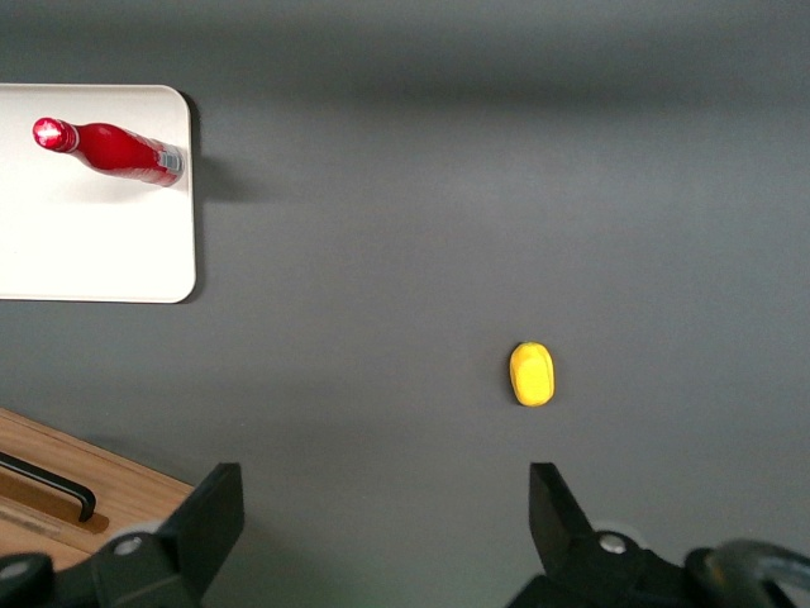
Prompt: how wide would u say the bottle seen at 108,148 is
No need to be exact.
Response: 5 centimetres wide.

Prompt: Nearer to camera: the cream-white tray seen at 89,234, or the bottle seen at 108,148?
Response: The bottle is closer.

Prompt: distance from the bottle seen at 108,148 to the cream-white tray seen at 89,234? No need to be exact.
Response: ~19 centimetres

